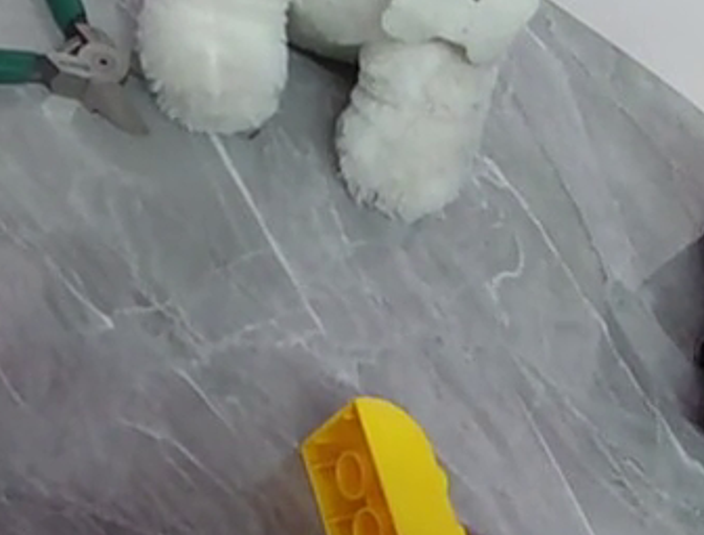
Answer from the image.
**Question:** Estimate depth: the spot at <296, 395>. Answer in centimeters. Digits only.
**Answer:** 25.3

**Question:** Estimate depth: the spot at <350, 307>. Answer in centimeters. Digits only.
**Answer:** 28.4

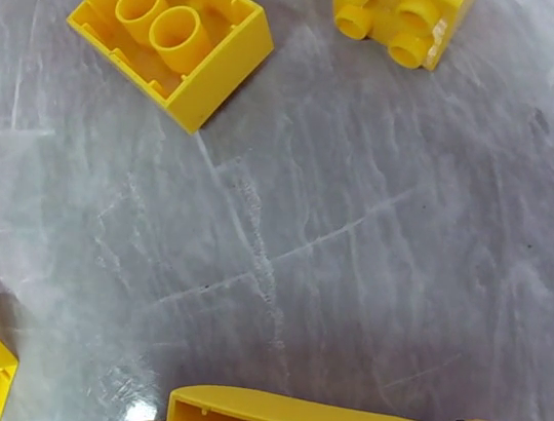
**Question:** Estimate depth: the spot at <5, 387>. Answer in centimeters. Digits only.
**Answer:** 10.7

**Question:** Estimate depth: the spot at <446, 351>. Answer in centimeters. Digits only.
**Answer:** 9.5

